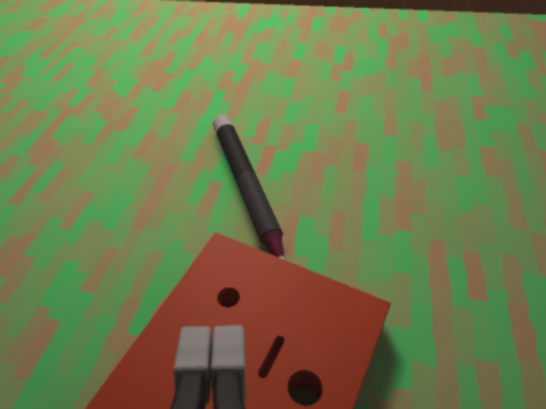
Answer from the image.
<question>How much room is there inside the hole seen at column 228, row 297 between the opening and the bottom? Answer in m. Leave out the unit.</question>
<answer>0.013</answer>
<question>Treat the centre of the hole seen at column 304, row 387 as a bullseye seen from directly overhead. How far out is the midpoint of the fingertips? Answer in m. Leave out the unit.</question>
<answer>0.030</answer>
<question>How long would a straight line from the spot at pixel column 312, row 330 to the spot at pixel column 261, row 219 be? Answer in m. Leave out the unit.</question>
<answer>0.074</answer>
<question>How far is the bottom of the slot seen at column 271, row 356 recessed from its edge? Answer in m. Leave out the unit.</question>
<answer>0.007</answer>
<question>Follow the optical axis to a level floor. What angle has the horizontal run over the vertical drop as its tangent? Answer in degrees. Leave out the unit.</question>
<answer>42</answer>
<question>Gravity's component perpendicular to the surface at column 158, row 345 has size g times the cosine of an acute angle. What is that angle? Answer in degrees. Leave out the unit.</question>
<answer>0</answer>
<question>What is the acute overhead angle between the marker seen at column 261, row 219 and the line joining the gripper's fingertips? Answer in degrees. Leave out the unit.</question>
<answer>75</answer>
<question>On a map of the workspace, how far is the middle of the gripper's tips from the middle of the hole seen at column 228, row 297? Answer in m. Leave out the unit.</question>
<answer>0.047</answer>
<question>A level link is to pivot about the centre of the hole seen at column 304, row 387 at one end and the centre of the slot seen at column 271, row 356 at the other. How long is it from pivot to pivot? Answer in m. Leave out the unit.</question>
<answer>0.018</answer>
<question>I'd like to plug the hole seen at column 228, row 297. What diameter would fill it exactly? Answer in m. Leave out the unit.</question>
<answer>0.011</answer>
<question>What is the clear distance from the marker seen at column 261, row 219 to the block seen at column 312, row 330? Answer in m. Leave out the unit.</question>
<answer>0.004</answer>
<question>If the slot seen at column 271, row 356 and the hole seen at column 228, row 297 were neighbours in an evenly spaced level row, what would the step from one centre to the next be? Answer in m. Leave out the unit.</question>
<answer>0.034</answer>
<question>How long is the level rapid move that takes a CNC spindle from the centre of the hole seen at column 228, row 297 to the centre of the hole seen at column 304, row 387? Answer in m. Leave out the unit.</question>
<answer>0.052</answer>
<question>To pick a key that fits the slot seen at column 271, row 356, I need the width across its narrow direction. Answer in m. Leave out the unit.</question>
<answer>0.004</answer>
